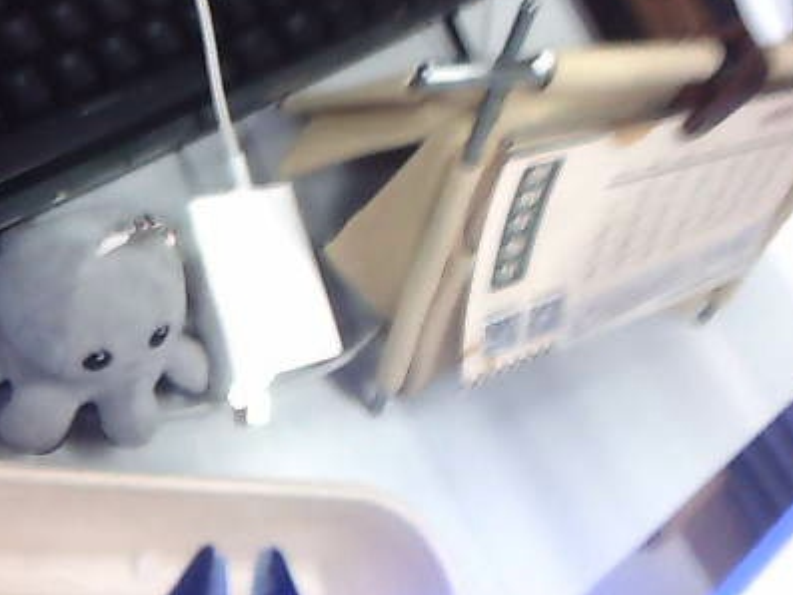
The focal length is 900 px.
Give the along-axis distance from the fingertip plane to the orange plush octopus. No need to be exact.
This photo doesn't show any orange plush octopus.
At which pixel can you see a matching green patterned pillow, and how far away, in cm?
The camera can't see the matching green patterned pillow from here.
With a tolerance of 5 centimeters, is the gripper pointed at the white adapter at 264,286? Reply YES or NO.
NO
